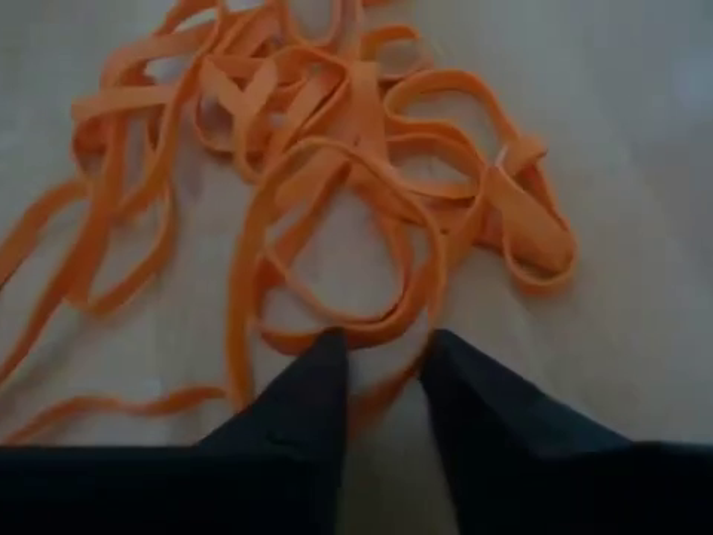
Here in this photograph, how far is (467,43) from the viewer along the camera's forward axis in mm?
120

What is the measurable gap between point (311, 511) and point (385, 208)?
6.2 centimetres

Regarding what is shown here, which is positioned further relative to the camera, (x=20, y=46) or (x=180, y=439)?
(x=20, y=46)

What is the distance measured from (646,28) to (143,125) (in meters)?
0.125

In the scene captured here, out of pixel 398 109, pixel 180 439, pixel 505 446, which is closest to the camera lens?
pixel 505 446

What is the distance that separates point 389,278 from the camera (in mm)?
99

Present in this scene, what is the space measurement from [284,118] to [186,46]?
0.118 ft

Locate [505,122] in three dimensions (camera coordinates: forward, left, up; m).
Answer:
(0.107, -0.033, 0.032)

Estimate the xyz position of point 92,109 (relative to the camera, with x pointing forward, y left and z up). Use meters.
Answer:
(0.112, 0.063, 0.038)

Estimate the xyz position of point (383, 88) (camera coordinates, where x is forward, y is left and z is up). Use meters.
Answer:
(0.115, -0.006, 0.042)

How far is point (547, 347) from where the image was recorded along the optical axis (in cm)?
9.3

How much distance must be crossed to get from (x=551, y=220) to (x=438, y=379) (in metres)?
0.039

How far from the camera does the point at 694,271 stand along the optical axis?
9.7 centimetres

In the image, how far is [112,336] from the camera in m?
0.098

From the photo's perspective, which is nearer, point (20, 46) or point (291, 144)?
point (291, 144)

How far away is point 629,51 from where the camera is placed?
116 millimetres

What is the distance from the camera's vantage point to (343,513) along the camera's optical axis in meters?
0.085

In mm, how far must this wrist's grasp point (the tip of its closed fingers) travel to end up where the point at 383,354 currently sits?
15

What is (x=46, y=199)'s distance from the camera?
10.9 centimetres

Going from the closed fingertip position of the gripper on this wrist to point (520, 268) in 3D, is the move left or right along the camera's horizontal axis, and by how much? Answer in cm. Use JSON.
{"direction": "right", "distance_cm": 2.6}

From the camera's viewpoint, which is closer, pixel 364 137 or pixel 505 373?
pixel 505 373

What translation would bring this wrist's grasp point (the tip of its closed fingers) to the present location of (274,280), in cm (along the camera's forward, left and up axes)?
(-0.9, 2.3, 1.6)

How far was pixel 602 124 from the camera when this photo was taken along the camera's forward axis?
109 millimetres

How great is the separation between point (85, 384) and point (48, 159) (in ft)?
0.191

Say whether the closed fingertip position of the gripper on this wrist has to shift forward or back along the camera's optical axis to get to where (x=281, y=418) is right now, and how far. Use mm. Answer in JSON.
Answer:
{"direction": "back", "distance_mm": 44}

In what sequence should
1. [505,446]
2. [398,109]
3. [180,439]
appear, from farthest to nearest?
[398,109] → [180,439] → [505,446]
